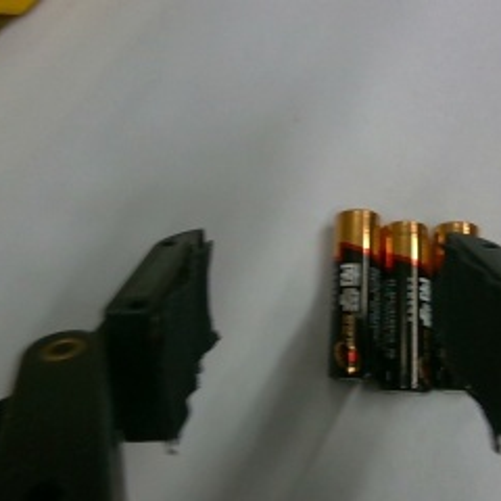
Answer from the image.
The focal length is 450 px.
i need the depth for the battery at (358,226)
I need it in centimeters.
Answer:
13.6 cm
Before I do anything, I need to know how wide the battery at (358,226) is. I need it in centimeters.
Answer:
1.3 cm
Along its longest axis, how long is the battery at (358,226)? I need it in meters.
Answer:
0.050 m
